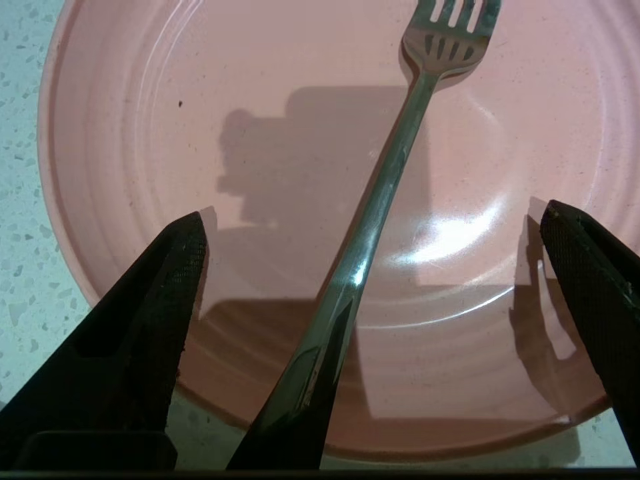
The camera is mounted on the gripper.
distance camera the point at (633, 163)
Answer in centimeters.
About 12.4 centimeters.
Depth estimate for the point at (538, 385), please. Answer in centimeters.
About 10.8 centimeters.
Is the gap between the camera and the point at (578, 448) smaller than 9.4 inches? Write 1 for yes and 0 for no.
1
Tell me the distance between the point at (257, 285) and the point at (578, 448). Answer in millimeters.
About 102 millimeters.
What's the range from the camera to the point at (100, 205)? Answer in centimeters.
About 12.9 centimeters.
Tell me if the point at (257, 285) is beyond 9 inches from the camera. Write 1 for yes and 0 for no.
0
